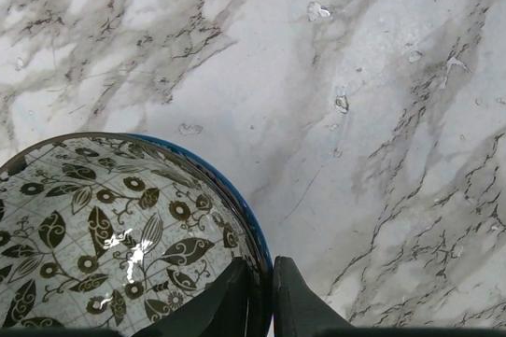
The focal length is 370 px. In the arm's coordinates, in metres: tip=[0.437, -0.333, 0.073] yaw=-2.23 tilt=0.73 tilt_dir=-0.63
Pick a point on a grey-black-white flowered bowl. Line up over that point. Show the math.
Grey-black-white flowered bowl: pixel (105, 229)
Going straight down, the gripper lands at: (262, 265)
Error right in the picture ≈ -0.073 m
Error up in the picture ≈ 0.012 m
Picture right, in the arm's axes = (cos(yaw), sin(yaw)) = (cos(-2.23), sin(-2.23)) = (-0.612, -0.790)
Picture up, in the arm's axes = (-sin(yaw), cos(yaw)) = (0.790, -0.612)
Move = error right · picture right + error up · picture up = -0.073 · (-0.612, -0.790) + 0.012 · (0.790, -0.612) = (0.054, 0.050) m
Target = tip + move = (0.437, -0.333) + (0.054, 0.050) = (0.491, -0.283) m
Length of the move = √(0.054² + 0.050²) = 0.074 m
Already lined up (within 0.02 m)? 0.074 ≥ 0.02, so no
